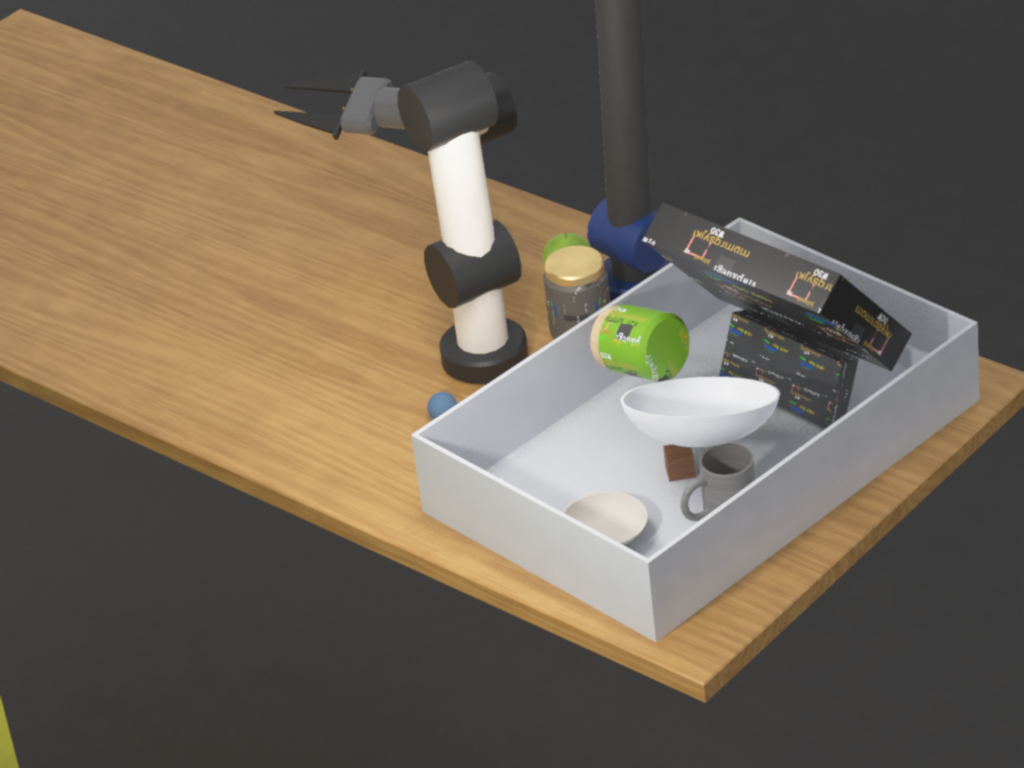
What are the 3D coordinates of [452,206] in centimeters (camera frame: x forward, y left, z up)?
(419.7, 7.6, 22.5)

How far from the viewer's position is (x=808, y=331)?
13.583ft

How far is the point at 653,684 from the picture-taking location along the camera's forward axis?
4.942 meters

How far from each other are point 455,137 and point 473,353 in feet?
1.078

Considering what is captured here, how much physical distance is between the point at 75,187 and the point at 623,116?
0.958 meters

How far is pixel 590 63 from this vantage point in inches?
253.34

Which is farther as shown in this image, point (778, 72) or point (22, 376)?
point (778, 72)

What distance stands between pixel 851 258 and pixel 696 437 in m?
1.889

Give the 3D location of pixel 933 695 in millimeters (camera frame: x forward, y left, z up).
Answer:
(4859, -620, -458)

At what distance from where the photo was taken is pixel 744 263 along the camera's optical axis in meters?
4.038

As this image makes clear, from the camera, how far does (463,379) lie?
432.6 centimetres

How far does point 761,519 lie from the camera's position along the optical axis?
12.917 ft

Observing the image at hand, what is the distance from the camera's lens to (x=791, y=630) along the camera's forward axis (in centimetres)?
501.0

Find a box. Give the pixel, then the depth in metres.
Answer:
(778, 286), 3.998 metres

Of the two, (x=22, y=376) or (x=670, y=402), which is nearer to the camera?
(x=670, y=402)

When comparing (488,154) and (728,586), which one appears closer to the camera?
(728,586)

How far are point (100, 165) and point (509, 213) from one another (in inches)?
25.45

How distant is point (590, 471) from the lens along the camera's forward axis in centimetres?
414.7
